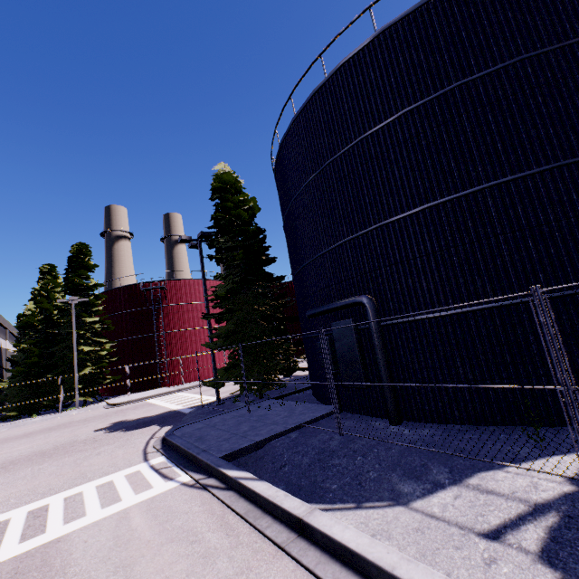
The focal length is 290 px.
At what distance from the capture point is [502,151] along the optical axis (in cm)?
758

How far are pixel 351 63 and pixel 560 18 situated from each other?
556cm

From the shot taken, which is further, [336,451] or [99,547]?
[336,451]

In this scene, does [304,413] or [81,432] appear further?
[81,432]

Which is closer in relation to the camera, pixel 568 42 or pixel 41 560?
pixel 41 560

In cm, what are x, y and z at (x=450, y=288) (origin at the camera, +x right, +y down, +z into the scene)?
(443, -4, 794)

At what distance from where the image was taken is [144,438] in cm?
1234

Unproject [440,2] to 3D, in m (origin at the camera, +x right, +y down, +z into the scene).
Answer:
(4.44, -8.46, 8.53)

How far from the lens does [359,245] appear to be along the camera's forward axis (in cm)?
986

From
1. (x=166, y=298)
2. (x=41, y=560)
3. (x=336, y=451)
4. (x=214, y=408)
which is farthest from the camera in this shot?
(x=166, y=298)

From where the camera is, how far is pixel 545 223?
710 cm

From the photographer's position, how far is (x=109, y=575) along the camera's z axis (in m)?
4.47

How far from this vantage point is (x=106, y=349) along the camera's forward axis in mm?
29469

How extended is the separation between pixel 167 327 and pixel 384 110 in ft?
103

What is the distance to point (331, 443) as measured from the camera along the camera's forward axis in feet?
26.4

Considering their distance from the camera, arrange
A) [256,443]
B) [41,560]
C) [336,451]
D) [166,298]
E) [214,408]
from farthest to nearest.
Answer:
[166,298]
[214,408]
[256,443]
[336,451]
[41,560]

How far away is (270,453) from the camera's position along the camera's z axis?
8.26 m

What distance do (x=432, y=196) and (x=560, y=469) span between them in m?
6.68

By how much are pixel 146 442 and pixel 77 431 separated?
7827 millimetres

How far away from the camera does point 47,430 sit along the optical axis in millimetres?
18359

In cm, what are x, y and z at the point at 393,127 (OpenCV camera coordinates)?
(324, -508, 906)

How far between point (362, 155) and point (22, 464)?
17466 mm

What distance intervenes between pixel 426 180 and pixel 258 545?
932 cm
